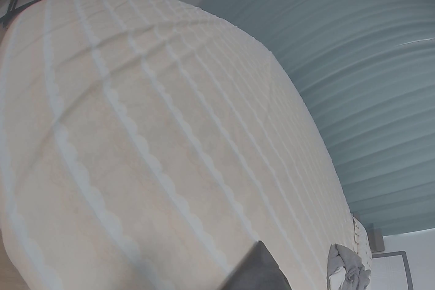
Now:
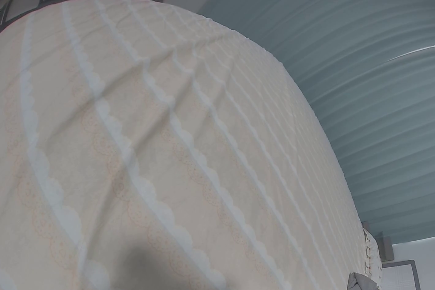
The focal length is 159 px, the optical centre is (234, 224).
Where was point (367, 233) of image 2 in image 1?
[356, 221]
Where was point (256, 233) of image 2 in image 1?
[202, 144]
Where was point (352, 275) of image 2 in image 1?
[333, 246]
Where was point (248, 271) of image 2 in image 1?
[187, 168]
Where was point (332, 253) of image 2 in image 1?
[306, 211]
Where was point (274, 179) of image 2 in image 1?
[233, 117]
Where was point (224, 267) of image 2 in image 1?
[161, 155]
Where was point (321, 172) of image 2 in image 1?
[299, 140]
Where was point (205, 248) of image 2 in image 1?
[146, 136]
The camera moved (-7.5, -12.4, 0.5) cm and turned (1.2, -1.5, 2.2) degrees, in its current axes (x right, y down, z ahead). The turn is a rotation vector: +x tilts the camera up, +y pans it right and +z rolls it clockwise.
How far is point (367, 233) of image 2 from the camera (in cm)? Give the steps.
Same point in image 1: (356, 221)
Lens distortion: too large to triangulate
Depth ≈ 114.9 cm
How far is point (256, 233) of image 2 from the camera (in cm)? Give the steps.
Same point in image 1: (202, 144)
Lens distortion: too large to triangulate
Depth ≈ 21.5 cm
